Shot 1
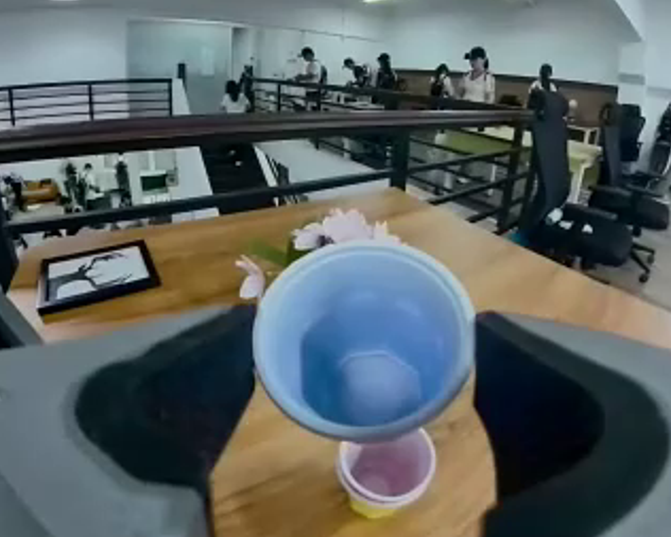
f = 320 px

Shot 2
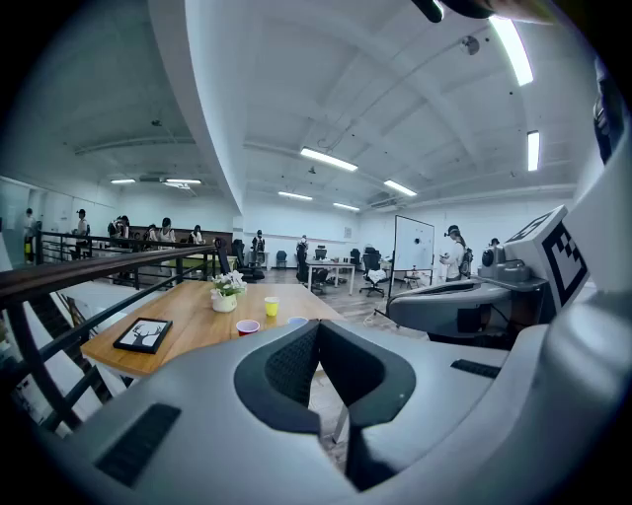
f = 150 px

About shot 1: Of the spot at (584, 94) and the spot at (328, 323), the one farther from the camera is the spot at (584, 94).
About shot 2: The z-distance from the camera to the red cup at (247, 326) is 0.45 meters.
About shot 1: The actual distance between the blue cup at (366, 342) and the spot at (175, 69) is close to 6.60 meters.
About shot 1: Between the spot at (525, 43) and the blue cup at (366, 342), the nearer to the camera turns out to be the blue cup at (366, 342).
